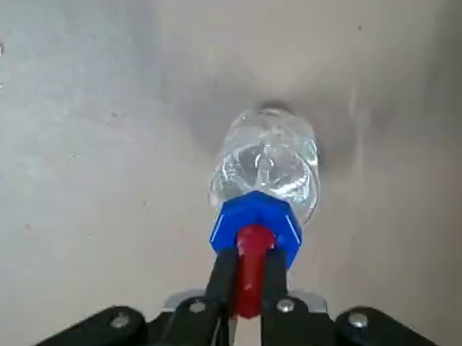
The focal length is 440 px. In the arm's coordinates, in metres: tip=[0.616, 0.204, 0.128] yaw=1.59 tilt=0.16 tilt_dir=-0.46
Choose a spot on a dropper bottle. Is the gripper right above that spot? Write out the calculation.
Dropper bottle: pixel (262, 173)
Where the gripper would land: (279, 156)
Gap right in the picture: about -0.002 m
Gap up in the picture: about 0.018 m (as if seen from straight overhead; perspective puts the point's pixel below the landing spot)
Picture right, in the arm's axes = (cos(yaw), sin(yaw)) = (cos(1.59), sin(1.59)) = (-0.019, 1.000)
Picture up, in the arm's axes = (-sin(yaw), cos(yaw)) = (-1.000, -0.019)
Move = gap right * picture right + gap up * picture up = -0.002 * (-0.019, 1.000) + 0.018 * (-1.000, -0.019) = (-0.018, -0.002) m
Goal = tip + move = (0.616, 0.204) + (-0.018, -0.002) = (0.598, 0.202) m
Distance to move = sqrt((-0.018)^2 + (-0.002)^2) = 0.018 m
Lined up (within 0.02 m)? 0.018 < 0.02, so yes
